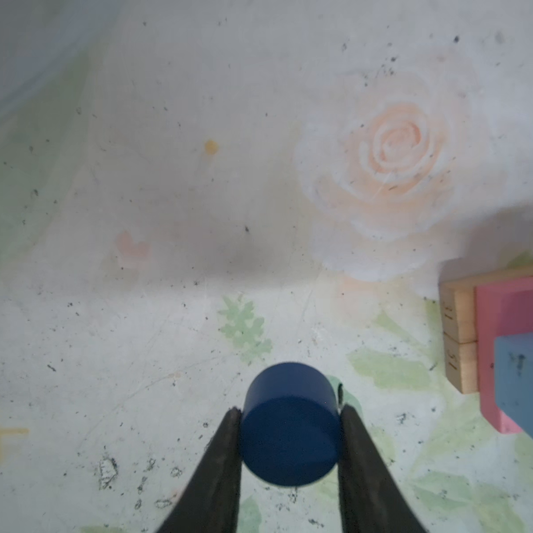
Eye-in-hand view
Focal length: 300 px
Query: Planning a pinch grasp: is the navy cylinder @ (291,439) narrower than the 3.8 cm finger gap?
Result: yes
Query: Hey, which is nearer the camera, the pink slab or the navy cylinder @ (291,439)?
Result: navy cylinder
